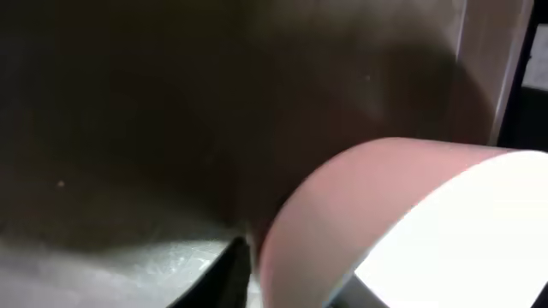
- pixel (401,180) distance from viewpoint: 6.8 centimetres
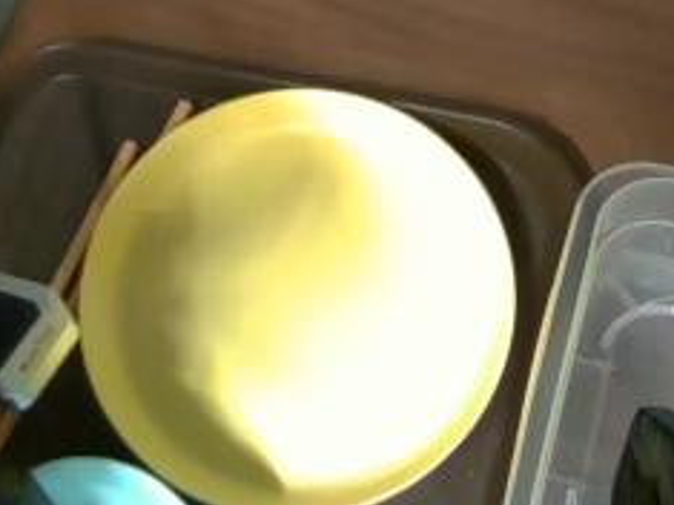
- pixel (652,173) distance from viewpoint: 38.8 centimetres
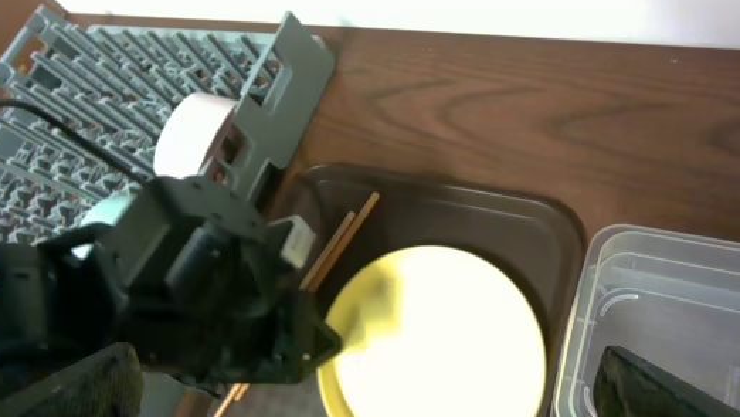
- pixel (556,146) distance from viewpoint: 43.1 centimetres
